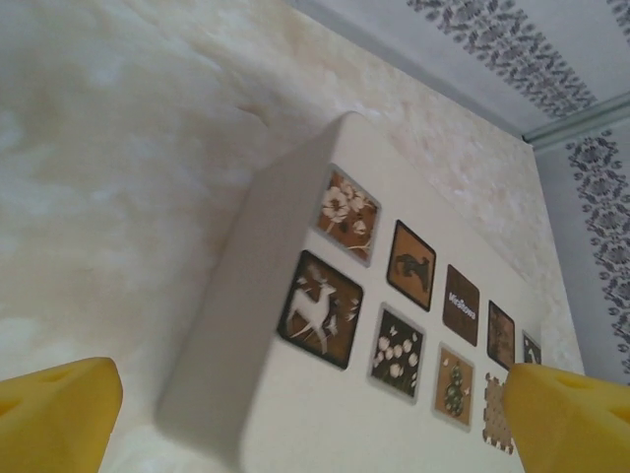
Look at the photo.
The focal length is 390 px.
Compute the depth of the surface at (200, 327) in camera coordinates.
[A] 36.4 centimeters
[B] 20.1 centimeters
B
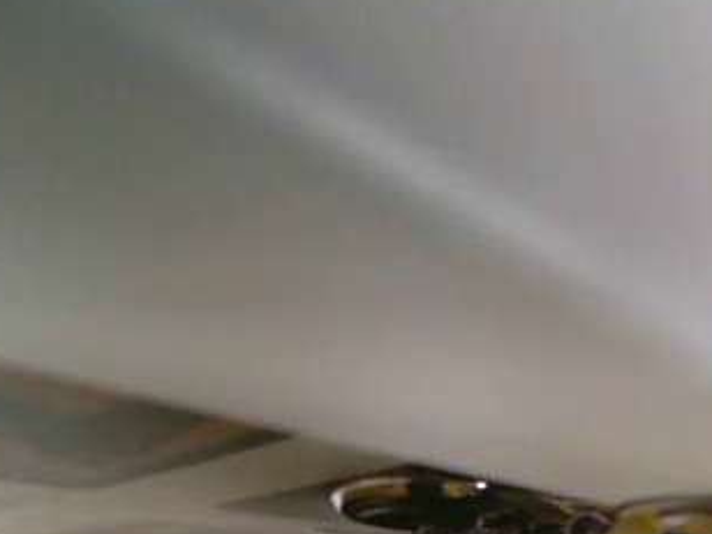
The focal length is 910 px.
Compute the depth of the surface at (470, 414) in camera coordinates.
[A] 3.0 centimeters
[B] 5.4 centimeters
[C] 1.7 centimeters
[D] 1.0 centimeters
B
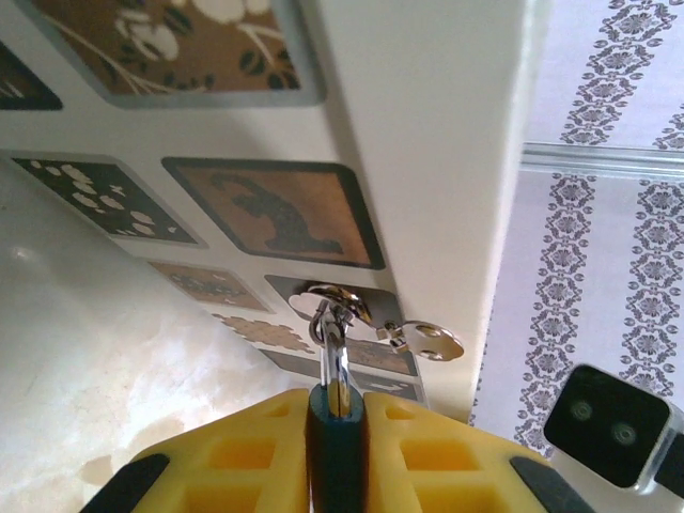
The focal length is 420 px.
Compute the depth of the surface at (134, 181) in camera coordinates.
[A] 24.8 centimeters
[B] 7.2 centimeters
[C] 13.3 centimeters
B
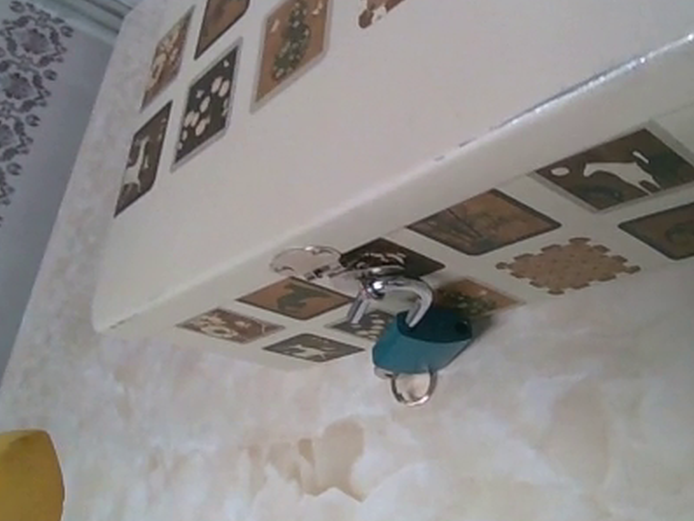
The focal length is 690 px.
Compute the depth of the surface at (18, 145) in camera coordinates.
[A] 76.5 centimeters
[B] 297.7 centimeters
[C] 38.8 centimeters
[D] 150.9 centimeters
A
